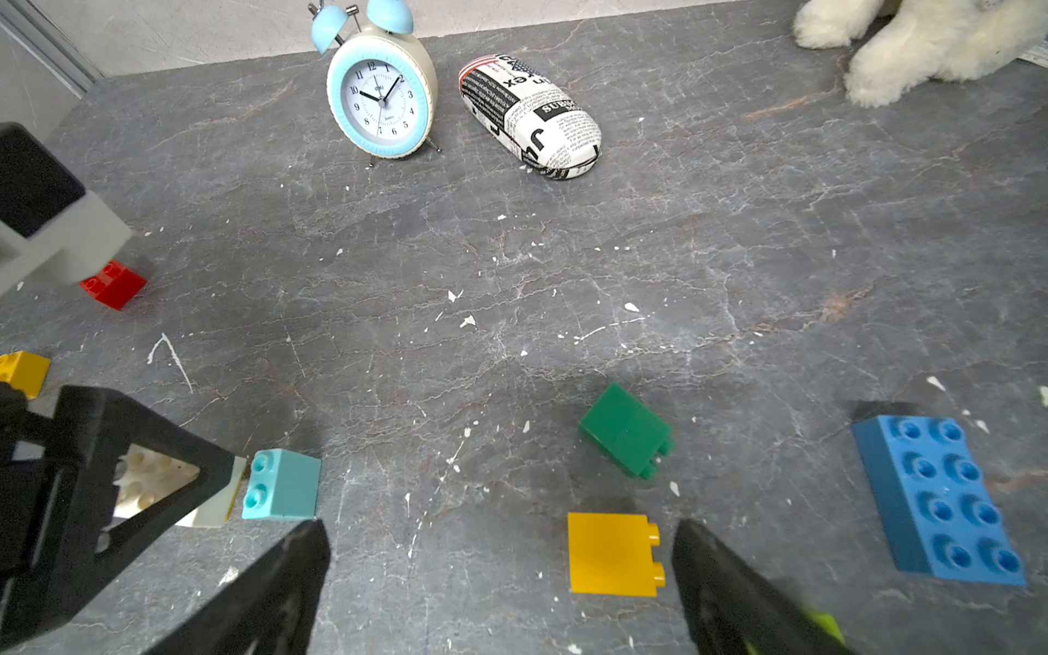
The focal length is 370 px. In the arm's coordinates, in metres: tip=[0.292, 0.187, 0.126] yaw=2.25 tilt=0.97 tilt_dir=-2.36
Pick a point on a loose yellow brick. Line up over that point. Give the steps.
Loose yellow brick: at (612, 552)
Going straight down, the gripper lands at: (538, 541)
Error right in the image ≈ 0.037 m
Error up in the image ≈ -0.004 m
Image right, in the arm's axes = (cos(yaw), sin(yaw)) = (cos(2.25), sin(2.25)) = (-0.628, 0.778)
Image up, in the arm's axes = (-sin(yaw), cos(yaw)) = (-0.778, -0.628)
Move = error right × image right + error up × image up = 0.037 × (-0.628, 0.778) + (-0.004) × (-0.778, -0.628) = (-0.020, 0.031) m
Target = tip + move = (0.292, 0.187) + (-0.020, 0.031) = (0.272, 0.218) m
Distance to move = √((-0.020)² + 0.031²) = 0.037 m
Already lined up (within 0.02 m)? 0.037 ≥ 0.02, so no
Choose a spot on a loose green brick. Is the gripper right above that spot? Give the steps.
Loose green brick: at (623, 430)
Going straight down, the gripper lands at: (538, 541)
Error right in the image ≈ 0.049 m
Error up in the image ≈ 0.049 m
Image right, in the arm's axes = (cos(yaw), sin(yaw)) = (cos(2.25), sin(2.25)) = (-0.628, 0.778)
Image up, in the arm's axes = (-sin(yaw), cos(yaw)) = (-0.778, -0.628)
Move = error right × image right + error up × image up = 0.049 × (-0.628, 0.778) + 0.049 × (-0.778, -0.628) = (-0.069, 0.007) m
Target = tip + move = (0.292, 0.187) + (-0.069, 0.007) = (0.223, 0.194) m
Distance to move = √((-0.069)² + 0.007²) = 0.069 m
Lined up (within 0.02 m)? 0.069 ≥ 0.02, so no
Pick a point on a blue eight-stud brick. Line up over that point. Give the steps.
Blue eight-stud brick: at (936, 499)
Going straight down, the gripper lands at: (538, 541)
Error right in the image ≈ 0.175 m
Error up in the image ≈ 0.016 m
Image right, in the arm's axes = (cos(yaw), sin(yaw)) = (cos(2.25), sin(2.25)) = (-0.628, 0.778)
Image up, in the arm's axes = (-sin(yaw), cos(yaw)) = (-0.778, -0.628)
Move = error right × image right + error up × image up = 0.175 × (-0.628, 0.778) + 0.016 × (-0.778, -0.628) = (-0.122, 0.126) m
Target = tip + move = (0.292, 0.187) + (-0.122, 0.126) = (0.170, 0.313) m
Distance to move = √((-0.122)² + 0.126²) = 0.175 m
Already lined up (within 0.02 m)? 0.175 ≥ 0.02, so no
